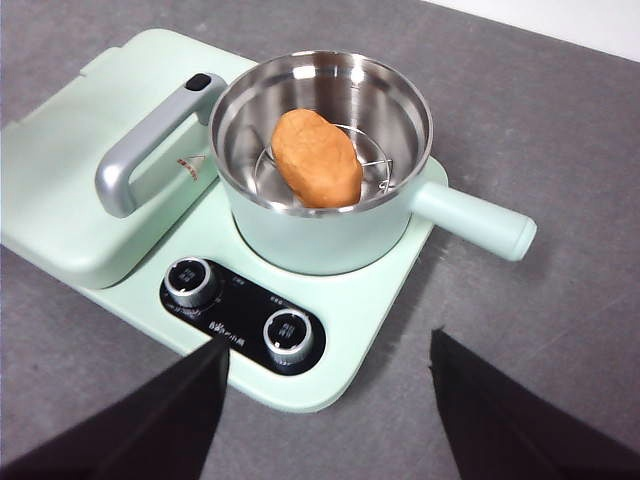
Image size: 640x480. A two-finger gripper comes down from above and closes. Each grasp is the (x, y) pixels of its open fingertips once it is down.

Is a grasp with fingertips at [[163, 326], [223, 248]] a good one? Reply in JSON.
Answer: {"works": false, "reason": "blocked"}

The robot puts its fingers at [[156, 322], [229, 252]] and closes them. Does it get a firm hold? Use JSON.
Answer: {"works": false, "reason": "blocked"}

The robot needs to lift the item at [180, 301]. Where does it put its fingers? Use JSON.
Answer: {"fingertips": [[166, 255], [225, 318]]}

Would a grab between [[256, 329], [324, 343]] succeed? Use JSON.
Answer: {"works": true}

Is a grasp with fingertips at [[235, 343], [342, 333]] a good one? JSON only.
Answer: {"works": true}

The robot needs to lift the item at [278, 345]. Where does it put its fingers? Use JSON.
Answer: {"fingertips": [[251, 347], [326, 332]]}

